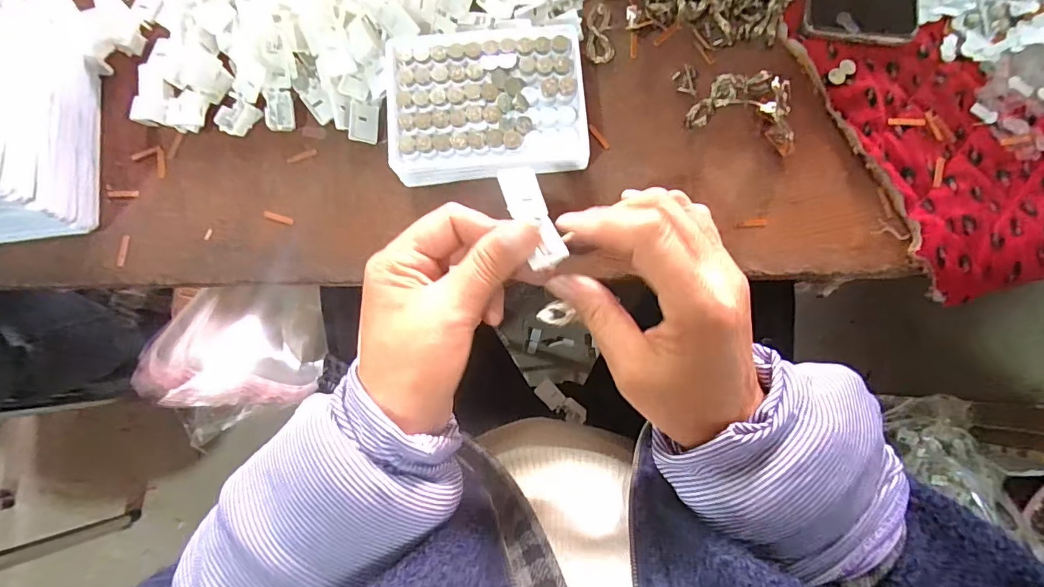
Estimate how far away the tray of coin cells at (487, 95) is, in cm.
32.6
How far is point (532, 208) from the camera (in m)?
0.24
